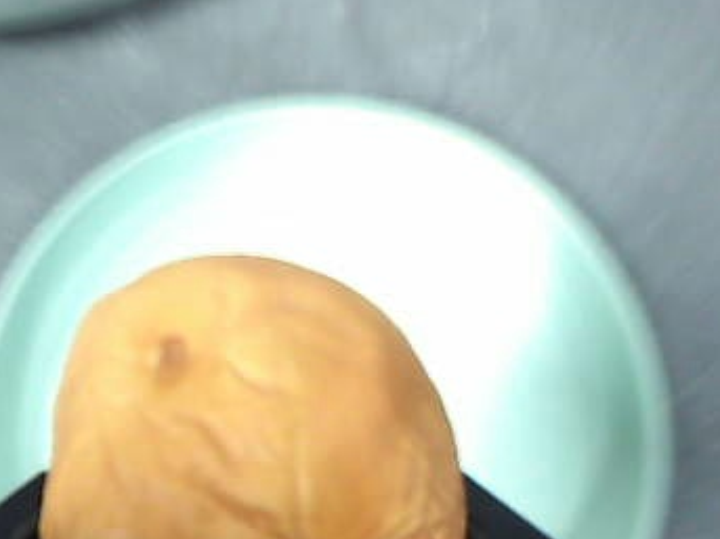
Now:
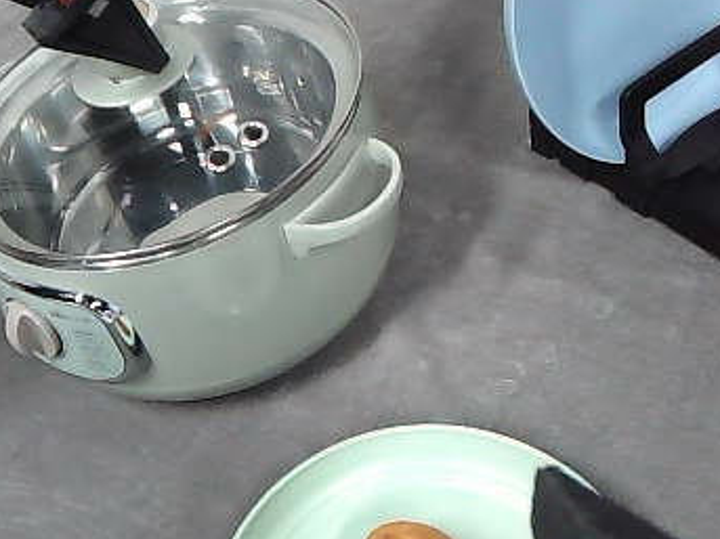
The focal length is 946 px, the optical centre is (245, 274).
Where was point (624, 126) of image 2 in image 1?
out of view
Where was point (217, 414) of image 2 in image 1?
[21, 55]
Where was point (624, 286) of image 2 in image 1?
out of view
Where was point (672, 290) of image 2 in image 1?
out of view
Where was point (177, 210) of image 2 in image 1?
out of view
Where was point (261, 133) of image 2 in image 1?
out of view
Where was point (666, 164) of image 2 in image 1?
out of view
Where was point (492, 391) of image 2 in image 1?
[436, 56]
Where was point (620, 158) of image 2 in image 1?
out of view
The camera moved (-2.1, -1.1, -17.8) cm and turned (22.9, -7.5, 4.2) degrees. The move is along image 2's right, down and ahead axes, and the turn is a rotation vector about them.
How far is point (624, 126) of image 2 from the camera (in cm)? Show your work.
In image 1: out of view, so can't triangulate
Depth ~ 54.7 cm
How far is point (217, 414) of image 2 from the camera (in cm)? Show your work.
In image 1: (21, 55)
Lens distortion: small
With the camera's turn undone = (21, 55) rotated by (-22.9, 7.5, -4.2) degrees = (150, 451)
Disparity in x = 150 - 217 = -67 px
Pixels from centre = 150 - 245 = -95 px
Depth = (focal length * move right - pixels from centre * move ahead) / disparity = (946 * (-2.1) - (-95) * (-17.8)) / (-67) = (-1986.6 - 1691) / (-67) = -3677.6 / (-67) = 54.9 cm
